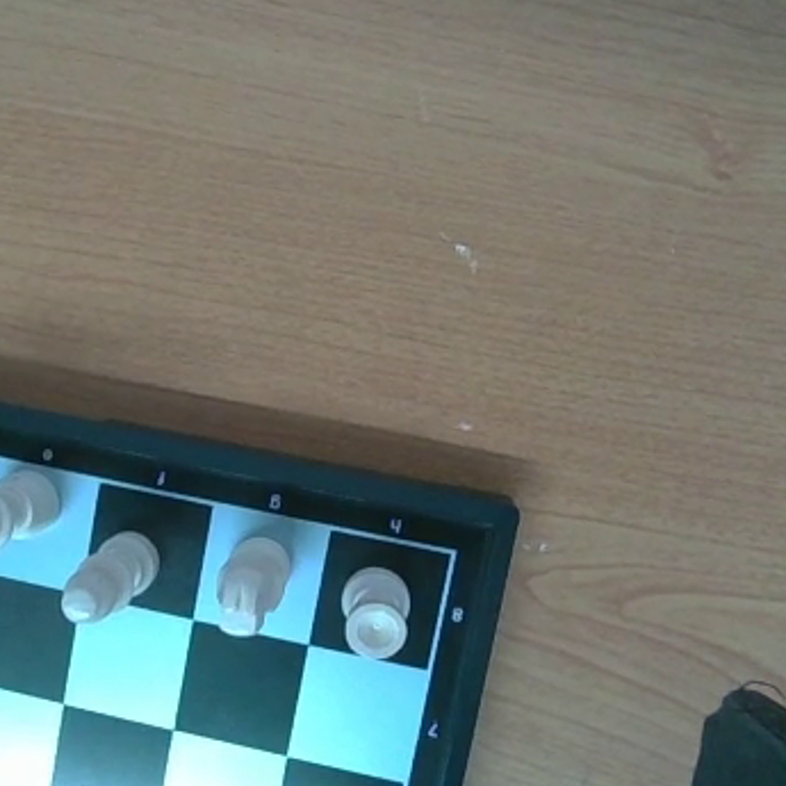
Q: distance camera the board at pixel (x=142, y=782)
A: Approximately 0.244 m.
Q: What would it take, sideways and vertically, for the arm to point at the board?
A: Move the gripper 0.037 m to the left and 0.126 m down.
